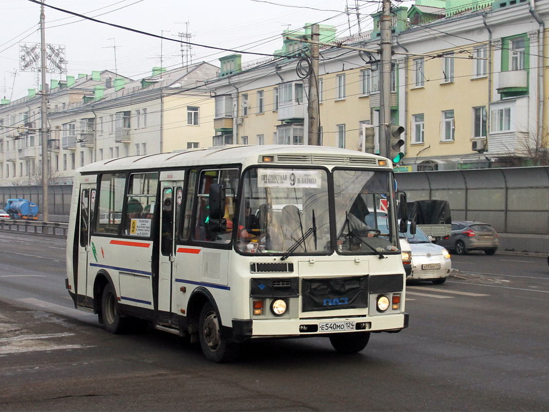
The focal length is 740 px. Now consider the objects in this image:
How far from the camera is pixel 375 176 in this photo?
8460 mm

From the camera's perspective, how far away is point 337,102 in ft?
160

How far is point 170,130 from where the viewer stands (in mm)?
66510

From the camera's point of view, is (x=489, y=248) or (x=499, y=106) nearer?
(x=489, y=248)

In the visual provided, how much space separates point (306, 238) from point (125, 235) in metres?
3.24

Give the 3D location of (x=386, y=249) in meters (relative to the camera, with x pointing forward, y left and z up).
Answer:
(8.25, -1.25, -0.48)

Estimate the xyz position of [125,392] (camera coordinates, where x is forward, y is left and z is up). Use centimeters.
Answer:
(685, 138, -172)

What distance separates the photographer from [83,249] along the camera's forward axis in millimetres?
11347

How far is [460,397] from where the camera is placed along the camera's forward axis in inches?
263

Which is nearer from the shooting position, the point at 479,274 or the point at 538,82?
the point at 479,274

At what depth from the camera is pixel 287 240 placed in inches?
306

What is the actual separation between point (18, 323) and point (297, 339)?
4671 millimetres

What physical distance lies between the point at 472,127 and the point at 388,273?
1296 inches

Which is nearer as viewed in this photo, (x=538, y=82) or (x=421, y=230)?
(x=421, y=230)

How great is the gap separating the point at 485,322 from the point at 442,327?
0.97 meters

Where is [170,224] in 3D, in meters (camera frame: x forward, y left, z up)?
(9.06, 1.27, -0.22)

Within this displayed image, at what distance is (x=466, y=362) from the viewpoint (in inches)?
326

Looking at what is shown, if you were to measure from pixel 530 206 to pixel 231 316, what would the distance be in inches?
1072

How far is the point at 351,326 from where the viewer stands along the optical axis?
7.90 m

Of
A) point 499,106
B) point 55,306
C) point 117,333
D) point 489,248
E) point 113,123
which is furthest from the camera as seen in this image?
point 113,123

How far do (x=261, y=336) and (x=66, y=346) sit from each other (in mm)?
3156

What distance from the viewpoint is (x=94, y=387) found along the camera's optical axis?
23.3ft

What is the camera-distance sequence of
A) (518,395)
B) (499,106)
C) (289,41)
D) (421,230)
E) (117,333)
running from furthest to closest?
(289,41) > (499,106) > (421,230) > (117,333) > (518,395)
